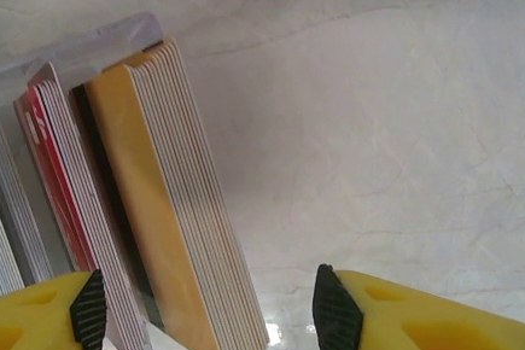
In the image from the wrist camera, what shift lines the gripper up on the red cards at 57,152?
4.2 cm left, then 0.6 cm up
find the forward offset of the red cards at 57,152 from the fingertips along the approach axis
4.6 cm
